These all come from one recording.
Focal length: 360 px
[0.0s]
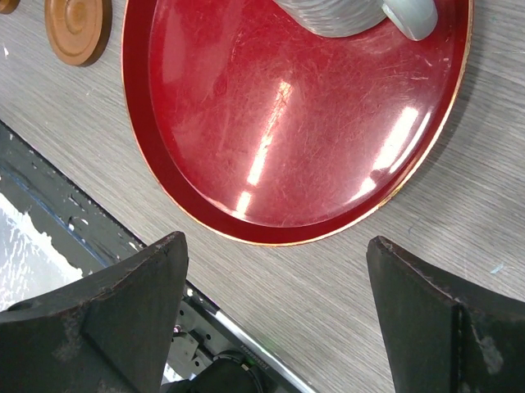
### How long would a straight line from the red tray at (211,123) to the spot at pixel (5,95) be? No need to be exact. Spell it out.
Thirty-nine centimetres

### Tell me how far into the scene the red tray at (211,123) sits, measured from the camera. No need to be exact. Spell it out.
Thirty-three centimetres

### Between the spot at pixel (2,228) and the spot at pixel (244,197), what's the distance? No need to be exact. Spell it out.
Forty-eight centimetres

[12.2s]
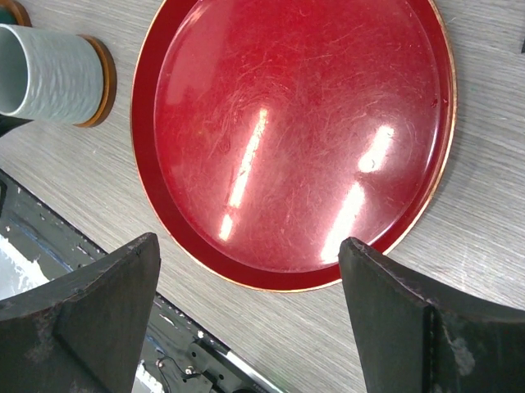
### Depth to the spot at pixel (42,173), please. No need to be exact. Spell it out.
Fifty-one centimetres

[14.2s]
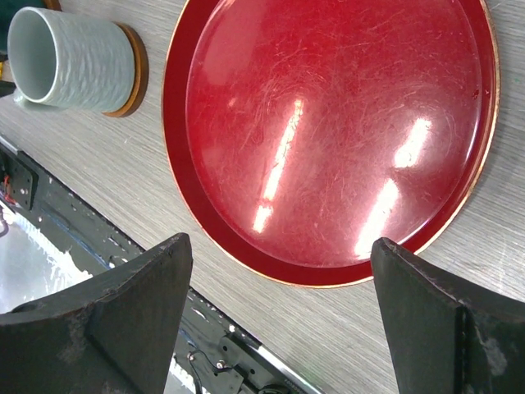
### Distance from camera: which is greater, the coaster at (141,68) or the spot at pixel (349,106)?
The coaster at (141,68)

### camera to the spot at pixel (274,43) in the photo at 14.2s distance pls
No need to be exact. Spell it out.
Thirty-two centimetres

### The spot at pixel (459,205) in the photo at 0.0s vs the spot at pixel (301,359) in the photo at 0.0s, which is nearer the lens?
The spot at pixel (459,205) in the photo at 0.0s

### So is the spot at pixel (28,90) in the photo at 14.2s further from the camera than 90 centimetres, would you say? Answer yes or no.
No

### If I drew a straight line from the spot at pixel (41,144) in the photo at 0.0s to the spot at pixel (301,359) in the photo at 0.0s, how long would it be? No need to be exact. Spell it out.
Forty-four centimetres

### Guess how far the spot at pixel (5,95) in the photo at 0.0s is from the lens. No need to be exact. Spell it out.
Fifty-four centimetres

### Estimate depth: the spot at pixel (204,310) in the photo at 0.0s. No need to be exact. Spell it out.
Thirty-seven centimetres

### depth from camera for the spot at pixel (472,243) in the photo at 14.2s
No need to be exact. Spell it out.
Twenty-five centimetres

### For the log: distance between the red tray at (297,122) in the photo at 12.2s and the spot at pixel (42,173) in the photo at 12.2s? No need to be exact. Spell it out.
Forty centimetres

